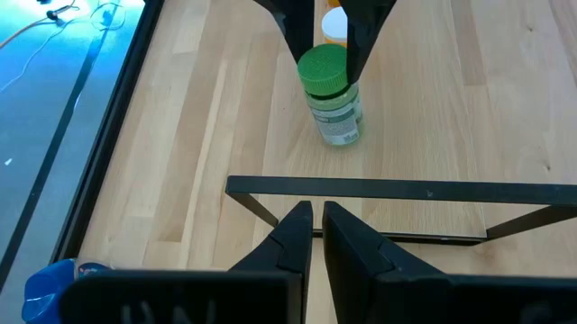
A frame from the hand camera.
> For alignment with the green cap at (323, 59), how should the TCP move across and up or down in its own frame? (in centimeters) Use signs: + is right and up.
(1.5, 5.5)
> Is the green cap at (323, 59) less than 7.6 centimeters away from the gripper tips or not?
No
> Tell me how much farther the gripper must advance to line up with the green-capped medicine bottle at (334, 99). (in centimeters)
15.2
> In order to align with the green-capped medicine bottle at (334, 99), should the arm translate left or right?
right
